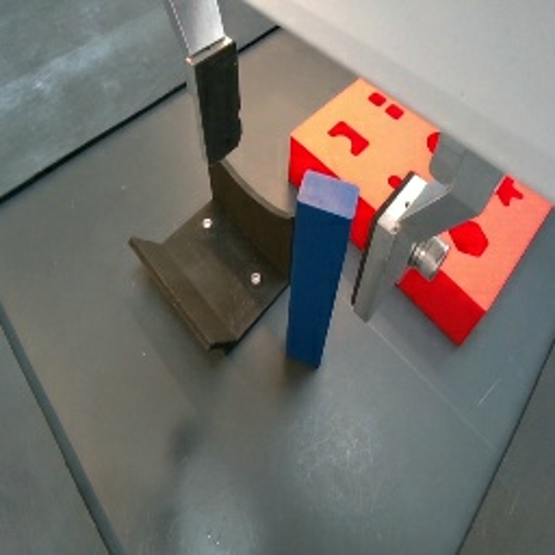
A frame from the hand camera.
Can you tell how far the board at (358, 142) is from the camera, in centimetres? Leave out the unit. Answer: 37.6
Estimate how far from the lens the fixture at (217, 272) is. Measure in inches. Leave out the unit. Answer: 13.4
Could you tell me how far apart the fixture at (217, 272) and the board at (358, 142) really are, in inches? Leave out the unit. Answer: 7.5
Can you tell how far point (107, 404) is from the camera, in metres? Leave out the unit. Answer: 0.289
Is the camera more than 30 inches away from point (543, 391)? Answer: no
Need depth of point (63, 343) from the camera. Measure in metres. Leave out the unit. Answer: 0.313
